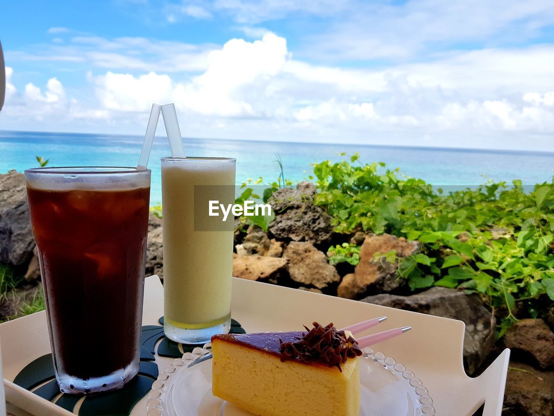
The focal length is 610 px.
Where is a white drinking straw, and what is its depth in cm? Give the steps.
Location: (149, 136)
Endpoints: (141, 167), (156, 104)
Apparent size = √((156 - 141)² + (167 - 104)²) = 65 px
Real size ≈ 5.0 cm
Distance from the camera = focal length × real size / apparent size = 610 × 5.0 / 65 = 46.9 cm
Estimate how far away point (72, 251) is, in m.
0.402
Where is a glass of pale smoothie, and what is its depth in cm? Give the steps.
Location: (196, 247)
Endpoints: (196, 342), (198, 157)
Apparent size = √((198 - 196)² + (342 - 157)²) = 185 px
Real size ≈ 14.7 cm
Distance from the camera = focal length × real size / apparent size = 610 × 14.7 / 185 = 48.5 cm
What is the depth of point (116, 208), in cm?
40.4
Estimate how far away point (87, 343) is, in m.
0.411
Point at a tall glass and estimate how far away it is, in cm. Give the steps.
Location: (91, 270)
Endpoints: (86, 167), (96, 391)
Apparent size = √((96 - 86)² + (391 - 167)²) = 224 px
Real size ≈ 15.0 cm
Distance from the camera = focal length × real size / apparent size = 610 × 15.0 / 224 = 40.8 cm
